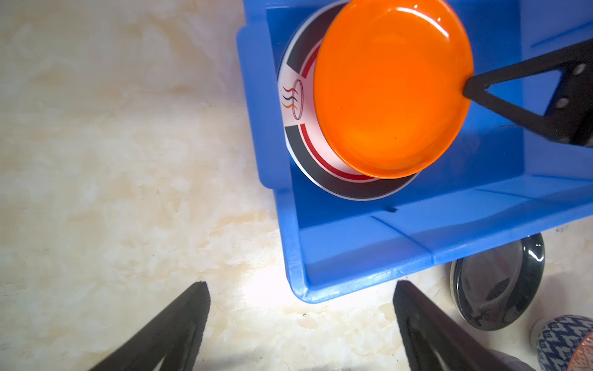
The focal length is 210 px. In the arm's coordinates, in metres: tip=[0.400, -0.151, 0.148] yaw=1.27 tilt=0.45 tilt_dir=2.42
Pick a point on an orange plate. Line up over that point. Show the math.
Orange plate: pixel (394, 68)
Spot straight below the gripper: (284, 257)
Error right in the picture ≈ 0.110 m
Error up in the picture ≈ 0.140 m
Picture right, in the arm's axes = (cos(yaw), sin(yaw)) = (cos(1.27), sin(1.27)) = (0.296, 0.955)
Picture up, in the arm's axes = (-sin(yaw), cos(yaw)) = (-0.955, 0.296)
Move = error right × picture right + error up × picture up = 0.110 × (0.296, 0.955) + 0.140 × (-0.955, 0.296) = (-0.101, 0.146) m
Target = tip + move = (0.400, -0.151) + (-0.101, 0.146) = (0.299, -0.005) m
Length of the move = √((-0.101)² + 0.146²) = 0.178 m
Already lined up (within 0.02 m)? 0.178 ≥ 0.02, so no
